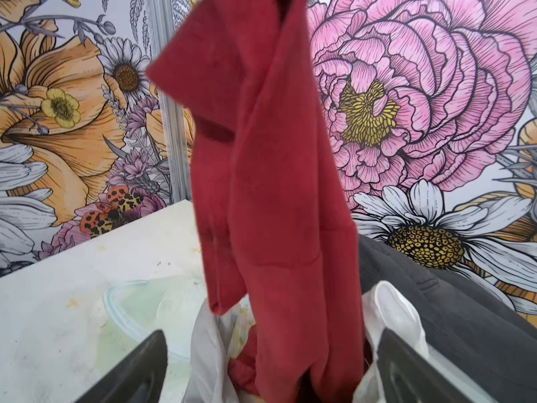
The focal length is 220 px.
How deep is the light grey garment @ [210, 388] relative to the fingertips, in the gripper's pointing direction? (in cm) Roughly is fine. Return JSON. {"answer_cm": 8}
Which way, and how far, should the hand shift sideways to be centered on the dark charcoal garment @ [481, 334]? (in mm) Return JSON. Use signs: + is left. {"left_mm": -226}
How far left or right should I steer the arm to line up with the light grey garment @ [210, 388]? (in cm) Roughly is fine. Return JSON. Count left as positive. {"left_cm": 7}
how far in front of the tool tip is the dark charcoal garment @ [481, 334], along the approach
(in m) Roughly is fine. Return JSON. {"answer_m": 0.10}
